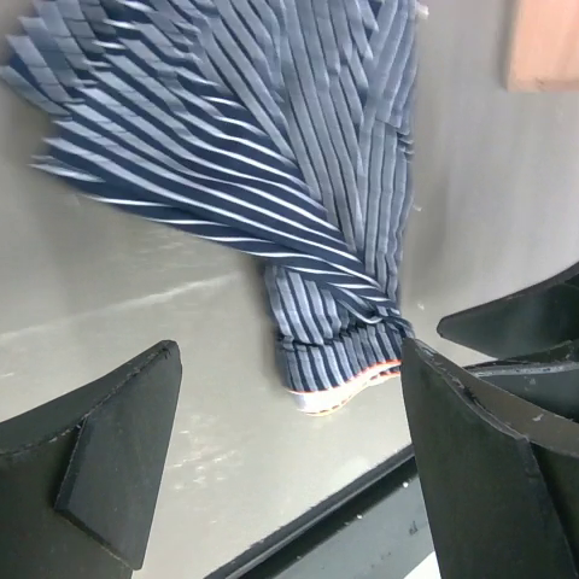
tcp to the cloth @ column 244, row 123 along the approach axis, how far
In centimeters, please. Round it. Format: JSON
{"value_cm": 8}
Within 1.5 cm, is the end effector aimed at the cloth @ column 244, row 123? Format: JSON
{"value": false}
